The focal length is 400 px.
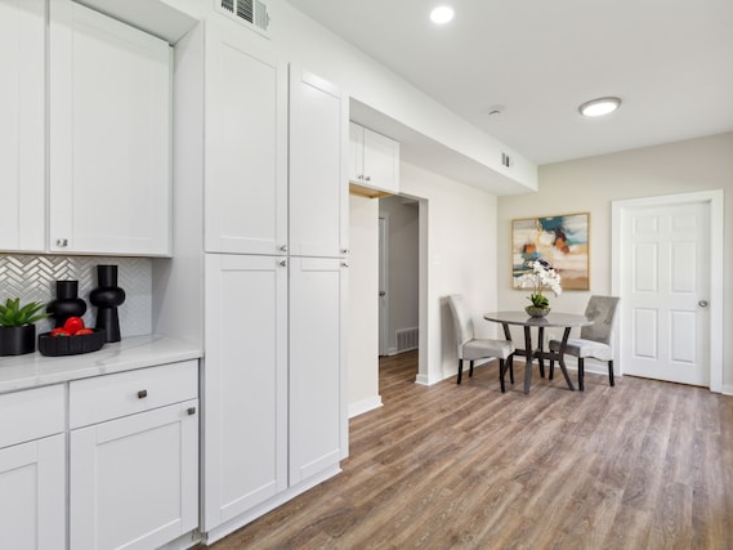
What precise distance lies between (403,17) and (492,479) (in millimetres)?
2740

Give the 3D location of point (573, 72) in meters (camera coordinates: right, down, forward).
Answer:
(1.51, -1.47, 2.86)

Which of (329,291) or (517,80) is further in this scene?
(517,80)

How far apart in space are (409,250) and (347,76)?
3.98m

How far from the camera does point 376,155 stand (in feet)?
10.1

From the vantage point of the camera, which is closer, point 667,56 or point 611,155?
point 667,56

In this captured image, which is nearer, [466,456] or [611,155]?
[466,456]

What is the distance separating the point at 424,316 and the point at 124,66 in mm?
3339

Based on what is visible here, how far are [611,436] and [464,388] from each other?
1456 millimetres

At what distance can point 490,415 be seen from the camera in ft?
11.1

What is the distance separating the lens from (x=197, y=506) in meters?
1.75

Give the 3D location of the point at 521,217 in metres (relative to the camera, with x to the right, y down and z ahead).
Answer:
(2.10, -0.78, 5.35)

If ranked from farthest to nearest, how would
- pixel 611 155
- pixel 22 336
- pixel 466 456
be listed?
1. pixel 611 155
2. pixel 466 456
3. pixel 22 336

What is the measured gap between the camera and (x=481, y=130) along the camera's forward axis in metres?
3.96

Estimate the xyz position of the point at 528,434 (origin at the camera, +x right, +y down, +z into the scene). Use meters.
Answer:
(1.22, 1.20, 2.97)

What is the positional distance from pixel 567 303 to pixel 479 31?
12.0ft

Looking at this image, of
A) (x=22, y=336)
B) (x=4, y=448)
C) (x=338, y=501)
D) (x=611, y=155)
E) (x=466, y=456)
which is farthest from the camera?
(x=611, y=155)

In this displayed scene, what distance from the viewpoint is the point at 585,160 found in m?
4.85

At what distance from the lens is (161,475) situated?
5.40 feet

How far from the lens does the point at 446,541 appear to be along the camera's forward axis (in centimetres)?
180

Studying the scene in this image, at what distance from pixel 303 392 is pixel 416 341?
4.48m

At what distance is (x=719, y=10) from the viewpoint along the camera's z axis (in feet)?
7.12

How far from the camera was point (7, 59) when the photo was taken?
1.52 meters
